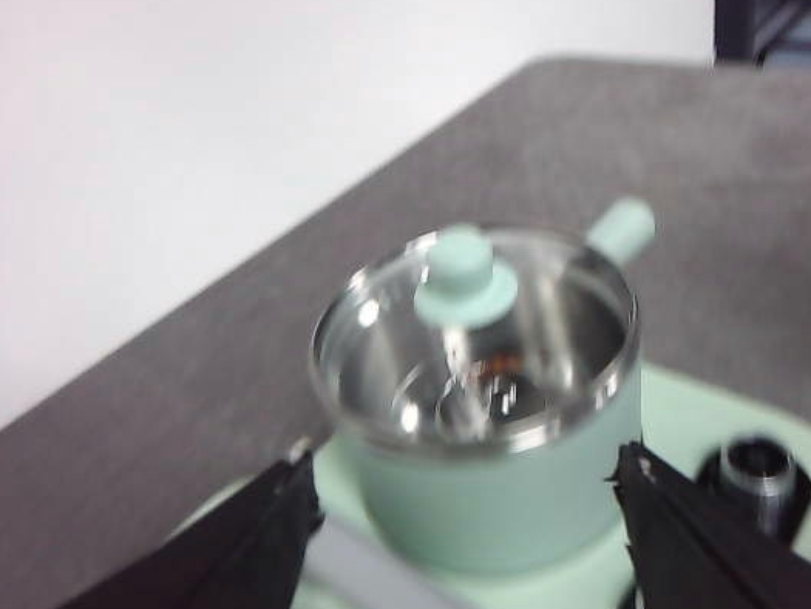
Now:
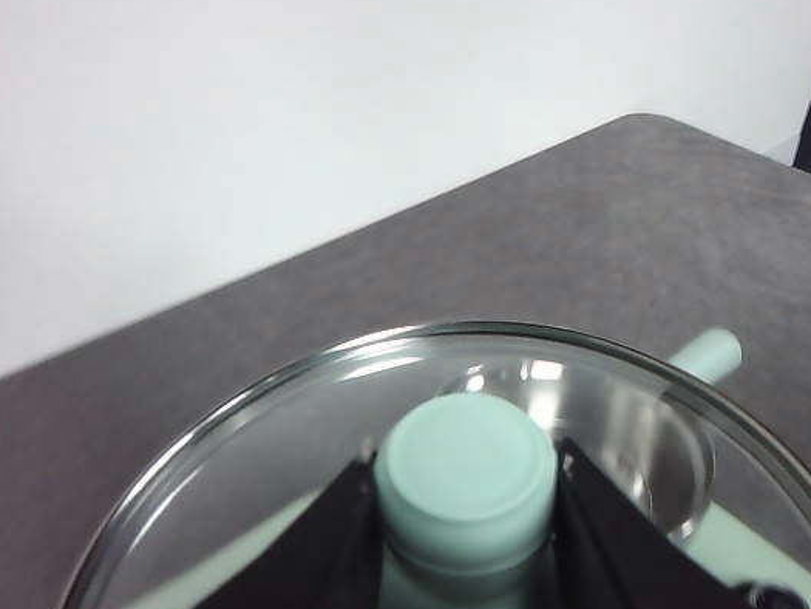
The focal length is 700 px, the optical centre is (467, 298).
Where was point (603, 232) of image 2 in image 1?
[519, 174]
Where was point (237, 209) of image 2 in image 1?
[131, 249]
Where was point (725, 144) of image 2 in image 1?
[625, 63]
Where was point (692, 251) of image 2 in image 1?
[612, 165]
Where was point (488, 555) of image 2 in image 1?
moved
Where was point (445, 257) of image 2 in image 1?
[365, 241]
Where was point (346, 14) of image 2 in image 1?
[183, 22]
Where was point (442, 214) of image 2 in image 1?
[355, 204]
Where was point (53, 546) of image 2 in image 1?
out of view
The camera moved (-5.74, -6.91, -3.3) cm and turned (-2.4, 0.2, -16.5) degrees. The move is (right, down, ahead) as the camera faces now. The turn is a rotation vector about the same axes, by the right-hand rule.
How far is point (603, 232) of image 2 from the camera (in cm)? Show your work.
Same point in image 1: (519, 174)
Lens distortion: small
With the camera's turn undone = (519, 174) rotated by (2.4, -0.2, 16.5) degrees = (555, 164)
Parallax in y = 164 - 232 = -68 px
Pixels from centre = 164 - 298 = -134 px
Depth = (focal length * move down - pixels from centre * move ahead) / parallax = (700 * (-6.91) - (-134) * (-3.3)) / (-68) = (-4837 - 442.2) / (-68) = -5279.2 / (-68) = 77.6 cm
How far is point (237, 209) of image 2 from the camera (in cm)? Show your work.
Same point in image 1: (131, 249)
Lens distortion: small
With the camera's turn undone = (131, 249) rotated by (2.4, -0.2, 16.5) degrees = (158, 125)
Parallax in y = 125 - 209 = -84 px
Pixels from centre = 125 - 298 = -173 px
Depth = (focal length * move down - pixels from centre * move ahead) / parallax = (700 * (-6.91) - (-173) * (-3.3)) / (-84) = (-4837 - 570.9) / (-84) = -5407.9 / (-84) = 64.4 cm
